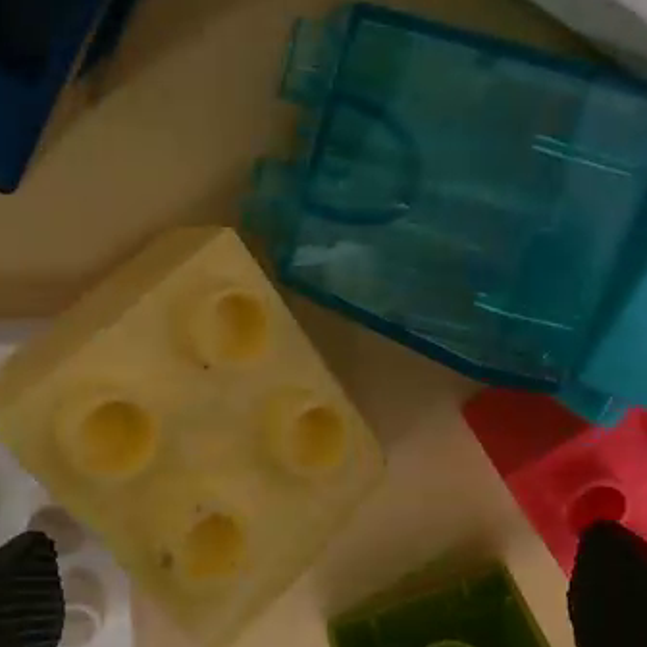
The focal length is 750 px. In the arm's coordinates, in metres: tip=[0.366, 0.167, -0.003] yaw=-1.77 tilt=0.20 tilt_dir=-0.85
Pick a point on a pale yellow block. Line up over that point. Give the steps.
Pale yellow block: pixel (185, 439)
Where the gripper would land: (316, 568)
Gap right in the image ≈ -0.015 m
Gap up in the image ≈ 0.019 m
Image right, in the arm's axes = (cos(yaw), sin(yaw)) = (cos(-1.77), sin(-1.77)) = (-0.198, -0.980)
Image up, in the arm's axes = (-sin(yaw), cos(yaw)) = (0.980, -0.198)
Move = gap right × image right + gap up × image up = -0.015 × (-0.198, -0.980) + 0.019 × (0.980, -0.198) = (0.022, 0.011) m
New position = tip + move = (0.366, 0.167) + (0.022, 0.011) = (0.388, 0.178) m
Length of the move = √(0.022² + 0.011²) = 0.025 m
Lined up before the move (within 0.02 m)? 0.025 ≥ 0.02, so no
